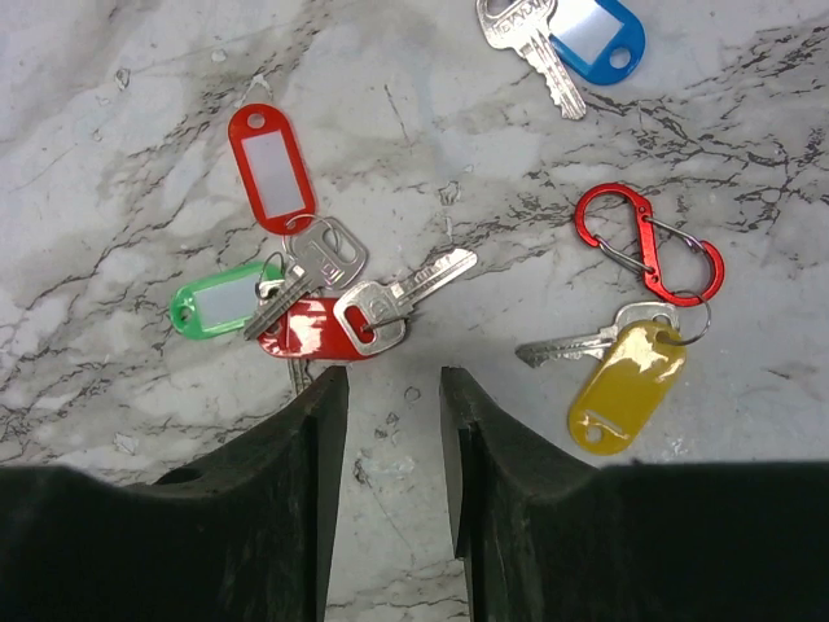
[request] Hand placement for shoving the silver key seen at (593,344) away from the gripper: right or left side of it, from the camera's view?
[reply] left
[request] If this photo were flipped vertically, top to bottom, would the silver key seen at (593,344) be on the left or right side of the red tag seen at (263,141)?
[reply] right
[request] Which side of the red clip seen at (652,272) needs a block so the red tag seen at (263,141) can't slide sideways into it, left or right, from the camera's view?
[reply] left
[request] To separate the red clip seen at (652,272) from the gripper, is it good advice to move the red clip seen at (652,272) toward the camera image's right?
[reply] yes
[request] If you convert top-origin pixel y to y-up coordinates using y' = height - y, which has the smaller y', the red tag seen at (263,141) or the yellow-tagged key seen at (640,368)?
[reply] the yellow-tagged key
